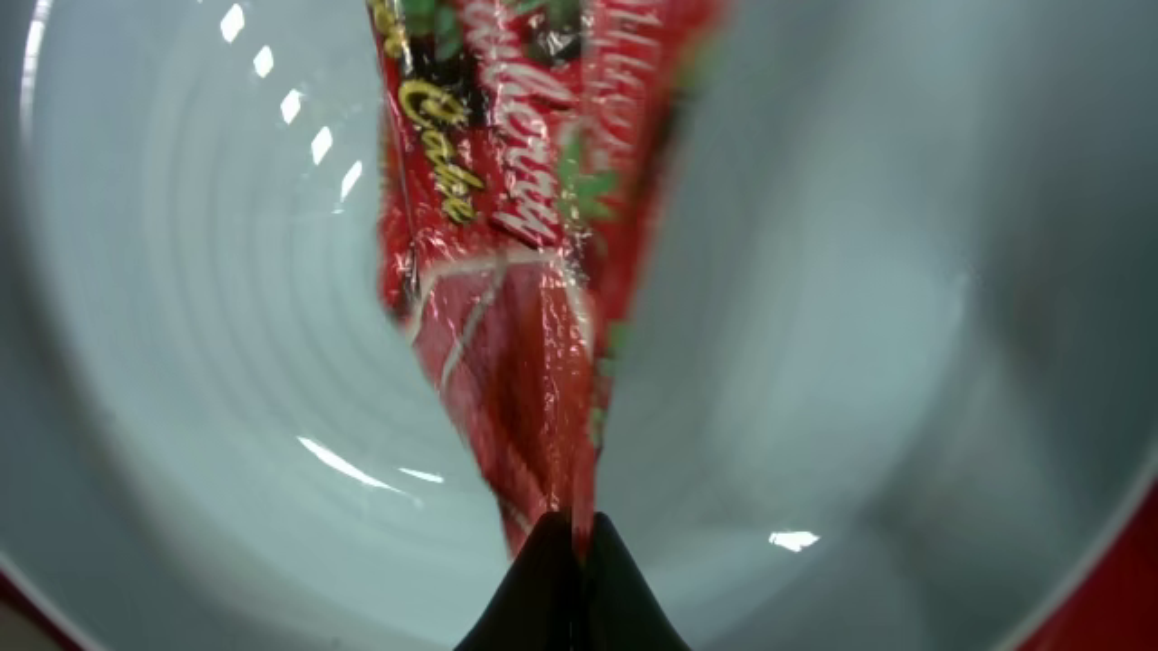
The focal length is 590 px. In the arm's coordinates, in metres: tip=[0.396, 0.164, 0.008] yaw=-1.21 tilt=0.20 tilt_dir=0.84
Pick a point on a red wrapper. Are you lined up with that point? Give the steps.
Red wrapper: at (532, 84)
Going straight down, the gripper lands at: (575, 518)
Error right in the picture ≈ -0.006 m
Error up in the picture ≈ 0.069 m
Picture right, in the arm's axes = (cos(yaw), sin(yaw)) = (cos(-1.21), sin(-1.21)) = (0.353, -0.936)
Picture up, in the arm's axes = (-sin(yaw), cos(yaw)) = (0.936, 0.353)
Move = error right × picture right + error up × picture up = -0.006 × (0.353, -0.936) + 0.069 × (0.936, 0.353) = (0.062, 0.030) m
Target = tip + move = (0.396, 0.164) + (0.062, 0.030) = (0.458, 0.194) m
Distance to move = √(0.062² + 0.030²) = 0.069 m
Lined up (within 0.02 m)? 0.069 ≥ 0.02, so no
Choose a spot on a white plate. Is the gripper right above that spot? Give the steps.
White plate: at (878, 460)
Going straight down, the gripper lands at: (575, 518)
Error right in the picture ≈ 0.046 m
Error up in the picture ≈ 0.015 m
Picture right, in the arm's axes = (cos(yaw), sin(yaw)) = (cos(-1.21), sin(-1.21)) = (0.353, -0.936)
Picture up, in the arm's axes = (-sin(yaw), cos(yaw)) = (0.936, 0.353)
Move = error right × picture right + error up × picture up = 0.046 × (0.353, -0.936) + 0.015 × (0.936, 0.353) = (0.030, -0.038) m
Target = tip + move = (0.396, 0.164) + (0.030, -0.038) = (0.426, 0.126) m
Distance to move = √(0.030² + (-0.038)²) = 0.048 m
Lined up (within 0.02 m)? 0.048 ≥ 0.02, so no
